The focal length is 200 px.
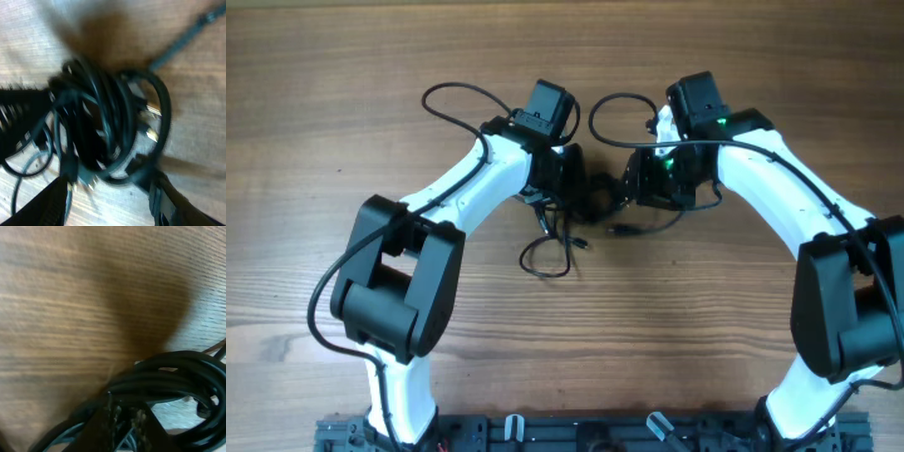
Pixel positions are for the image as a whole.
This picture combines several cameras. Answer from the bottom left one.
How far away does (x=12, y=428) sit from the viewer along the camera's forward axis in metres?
0.114

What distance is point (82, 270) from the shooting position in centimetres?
9.6

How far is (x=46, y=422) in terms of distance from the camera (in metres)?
0.119

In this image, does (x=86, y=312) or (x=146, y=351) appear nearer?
(x=86, y=312)

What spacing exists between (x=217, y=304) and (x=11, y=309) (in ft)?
0.395

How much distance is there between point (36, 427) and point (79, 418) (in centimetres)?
2.5

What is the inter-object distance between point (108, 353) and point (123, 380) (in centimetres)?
1.9

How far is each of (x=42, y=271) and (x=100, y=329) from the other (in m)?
0.039

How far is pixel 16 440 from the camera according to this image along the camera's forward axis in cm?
11.7

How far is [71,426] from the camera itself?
11.5cm

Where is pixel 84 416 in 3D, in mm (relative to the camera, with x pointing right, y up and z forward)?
(-16, -44, 117)

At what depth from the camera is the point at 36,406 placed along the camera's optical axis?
11.3cm

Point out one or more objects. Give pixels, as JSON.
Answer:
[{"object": "coiled cables", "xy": [221, 395]}]

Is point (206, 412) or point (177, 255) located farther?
point (206, 412)

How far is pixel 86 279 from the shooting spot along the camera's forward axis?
3.87 inches

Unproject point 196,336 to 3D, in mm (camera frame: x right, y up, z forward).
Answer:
(56, 2, 133)

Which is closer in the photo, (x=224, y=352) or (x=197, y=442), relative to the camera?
(x=197, y=442)

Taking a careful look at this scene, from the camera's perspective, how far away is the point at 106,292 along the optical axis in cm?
10.4
